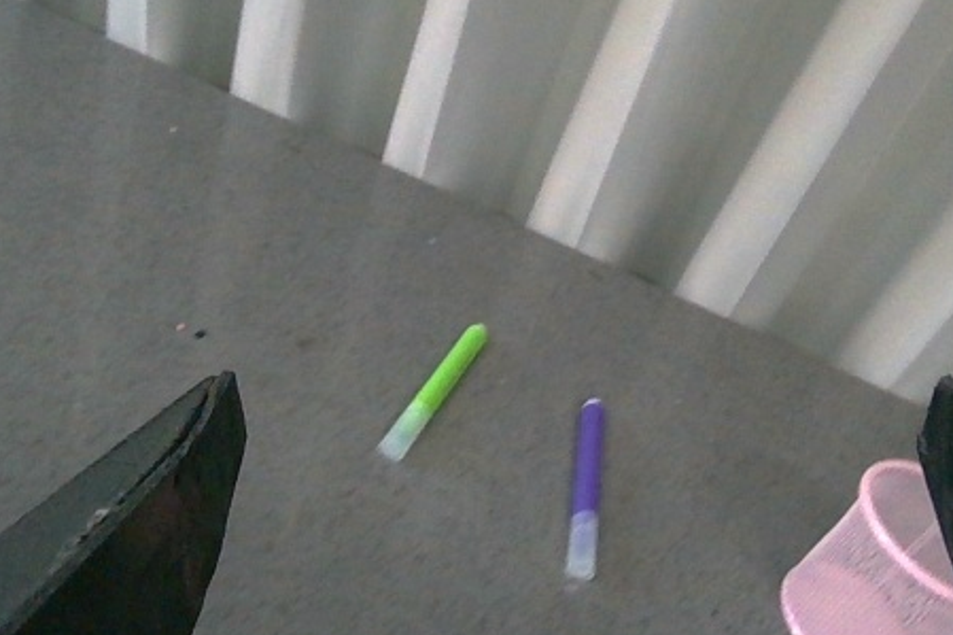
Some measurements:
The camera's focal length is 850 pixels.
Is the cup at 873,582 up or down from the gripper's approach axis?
Down.
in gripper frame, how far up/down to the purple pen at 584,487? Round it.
32 centimetres down.
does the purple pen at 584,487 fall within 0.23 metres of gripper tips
No.
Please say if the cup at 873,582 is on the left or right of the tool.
Right.
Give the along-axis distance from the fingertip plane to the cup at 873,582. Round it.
~20 centimetres.
